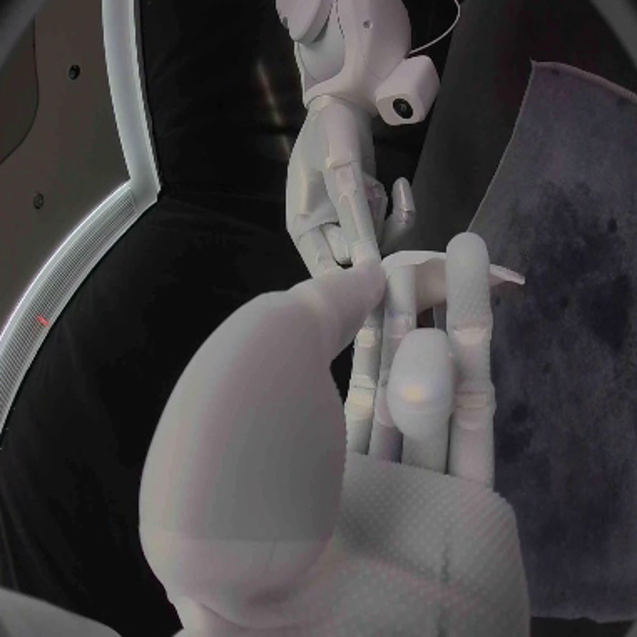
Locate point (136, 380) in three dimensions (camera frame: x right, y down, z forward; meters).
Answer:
(-0.726, 0.179, 0.719)

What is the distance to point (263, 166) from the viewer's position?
1.096 meters

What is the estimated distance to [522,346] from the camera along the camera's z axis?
134 mm

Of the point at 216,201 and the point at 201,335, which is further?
the point at 216,201

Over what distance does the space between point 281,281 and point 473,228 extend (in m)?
0.889

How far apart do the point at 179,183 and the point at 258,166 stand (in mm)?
519

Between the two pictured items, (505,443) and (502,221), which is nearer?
(505,443)

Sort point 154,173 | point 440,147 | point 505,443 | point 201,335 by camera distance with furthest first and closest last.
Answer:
1. point 154,173
2. point 201,335
3. point 440,147
4. point 505,443

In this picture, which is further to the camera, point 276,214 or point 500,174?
point 276,214

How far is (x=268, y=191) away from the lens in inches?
46.33

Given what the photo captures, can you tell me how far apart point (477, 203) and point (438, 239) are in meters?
0.128

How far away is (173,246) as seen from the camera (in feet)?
3.358

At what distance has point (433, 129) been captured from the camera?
43.0 cm

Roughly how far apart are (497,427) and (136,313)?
119.3cm

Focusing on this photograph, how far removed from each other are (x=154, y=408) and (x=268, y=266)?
2.314ft

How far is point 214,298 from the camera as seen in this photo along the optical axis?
949 millimetres

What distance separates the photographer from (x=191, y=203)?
1.159 meters

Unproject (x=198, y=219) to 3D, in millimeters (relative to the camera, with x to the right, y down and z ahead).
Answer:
(-660, -446, 1121)

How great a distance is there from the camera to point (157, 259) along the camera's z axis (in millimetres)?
973

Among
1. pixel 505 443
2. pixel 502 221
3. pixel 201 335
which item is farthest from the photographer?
pixel 201 335

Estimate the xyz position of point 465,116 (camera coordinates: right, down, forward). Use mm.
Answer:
(233, -268, 270)

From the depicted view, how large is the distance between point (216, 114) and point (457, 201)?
3.897 ft

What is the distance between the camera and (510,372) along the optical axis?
142 millimetres
